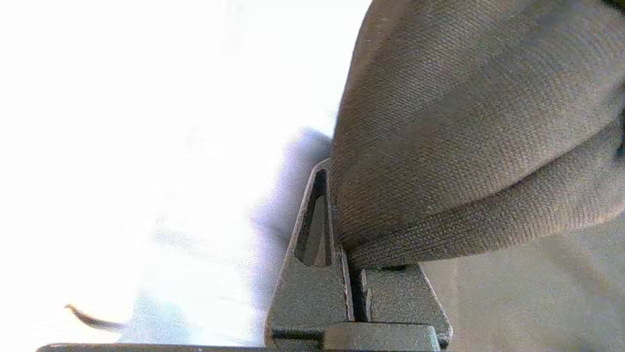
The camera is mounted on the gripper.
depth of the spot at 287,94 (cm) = 25
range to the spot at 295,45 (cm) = 25
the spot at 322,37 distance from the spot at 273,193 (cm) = 13
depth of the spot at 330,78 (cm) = 25
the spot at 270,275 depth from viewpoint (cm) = 25
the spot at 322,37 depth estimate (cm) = 25
